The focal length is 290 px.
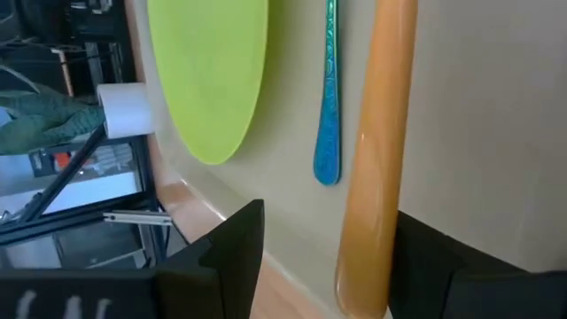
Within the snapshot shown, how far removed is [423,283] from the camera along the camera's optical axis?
0.221ft

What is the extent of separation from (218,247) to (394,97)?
0.065m

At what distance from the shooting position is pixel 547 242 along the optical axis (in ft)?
0.302

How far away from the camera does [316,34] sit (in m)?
0.152

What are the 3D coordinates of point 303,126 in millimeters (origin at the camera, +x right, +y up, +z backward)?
(11, 21, -178)

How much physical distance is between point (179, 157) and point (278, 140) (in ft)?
0.758

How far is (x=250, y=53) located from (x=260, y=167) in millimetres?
86

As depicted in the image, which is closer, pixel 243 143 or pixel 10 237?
pixel 243 143

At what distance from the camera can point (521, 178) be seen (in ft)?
0.309

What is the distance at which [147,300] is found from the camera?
0.121ft

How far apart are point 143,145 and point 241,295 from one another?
0.607m

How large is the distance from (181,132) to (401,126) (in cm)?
27.1

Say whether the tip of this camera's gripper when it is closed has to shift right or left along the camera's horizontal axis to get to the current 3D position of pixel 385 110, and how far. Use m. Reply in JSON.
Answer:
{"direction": "right", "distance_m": 0.019}

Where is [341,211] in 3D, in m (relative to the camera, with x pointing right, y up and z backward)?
(0.033, -0.029, -0.168)

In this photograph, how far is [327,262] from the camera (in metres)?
0.181

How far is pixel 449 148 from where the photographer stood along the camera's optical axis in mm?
111

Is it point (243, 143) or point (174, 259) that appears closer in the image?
point (174, 259)

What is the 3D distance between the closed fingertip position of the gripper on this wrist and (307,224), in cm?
9.1

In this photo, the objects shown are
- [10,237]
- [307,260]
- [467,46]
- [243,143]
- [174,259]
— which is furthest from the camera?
[10,237]

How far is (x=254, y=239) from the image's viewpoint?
0.088m

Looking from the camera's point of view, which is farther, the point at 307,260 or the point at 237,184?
the point at 237,184

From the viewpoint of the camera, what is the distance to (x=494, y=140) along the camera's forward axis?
98 millimetres

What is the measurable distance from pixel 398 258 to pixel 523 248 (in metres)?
0.054

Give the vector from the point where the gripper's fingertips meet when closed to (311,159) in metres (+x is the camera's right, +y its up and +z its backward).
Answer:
(0.006, 0.020, -0.069)

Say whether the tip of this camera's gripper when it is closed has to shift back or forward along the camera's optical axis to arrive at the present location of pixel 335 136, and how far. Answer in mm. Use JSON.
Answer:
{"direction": "forward", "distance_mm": 45}

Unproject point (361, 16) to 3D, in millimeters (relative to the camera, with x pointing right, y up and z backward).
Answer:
(34, 65, -128)

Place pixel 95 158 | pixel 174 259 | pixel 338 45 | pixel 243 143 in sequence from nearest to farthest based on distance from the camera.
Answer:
pixel 174 259 → pixel 338 45 → pixel 243 143 → pixel 95 158
